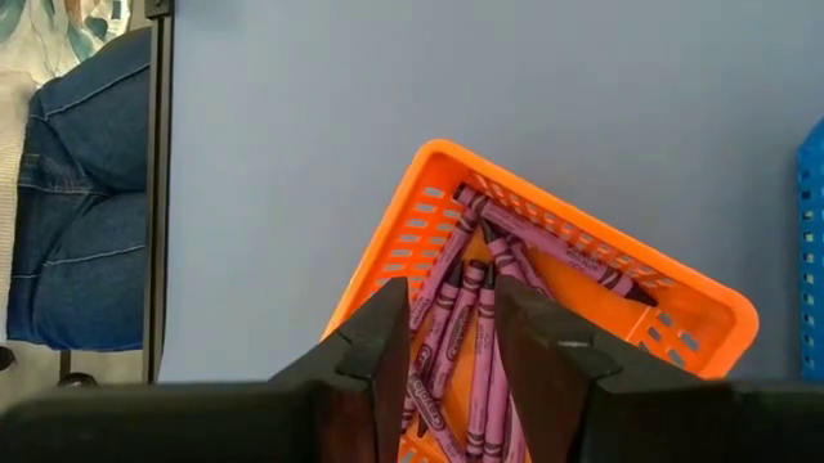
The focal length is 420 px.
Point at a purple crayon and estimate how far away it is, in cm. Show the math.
Position in the image: (610, 278)
Endpoints: (456, 190), (656, 304)
Apparent span = √((656 − 456)² + (304 − 190)²) = 230 px
Actual span ≈ 9.0 cm
Depth = focal length × actual span ÷ apparent span = 420 × 9.0 ÷ 230 = 16.4 cm
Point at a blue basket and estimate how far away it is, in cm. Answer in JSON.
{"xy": [811, 152], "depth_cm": 13.6}
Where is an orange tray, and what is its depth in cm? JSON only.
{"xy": [697, 329], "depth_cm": 13.0}
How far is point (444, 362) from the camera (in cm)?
19.7
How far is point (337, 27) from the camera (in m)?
0.227
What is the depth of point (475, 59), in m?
0.197
